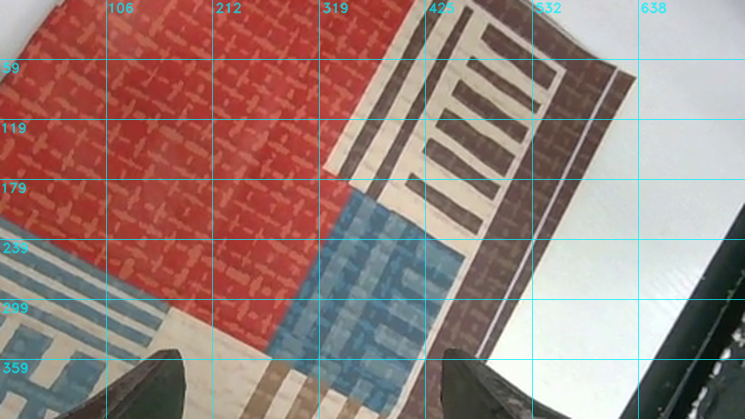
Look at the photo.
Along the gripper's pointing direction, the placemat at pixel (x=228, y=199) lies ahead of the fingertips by 0.172 metres.
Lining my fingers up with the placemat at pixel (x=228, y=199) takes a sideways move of 0.034 metres to the left.
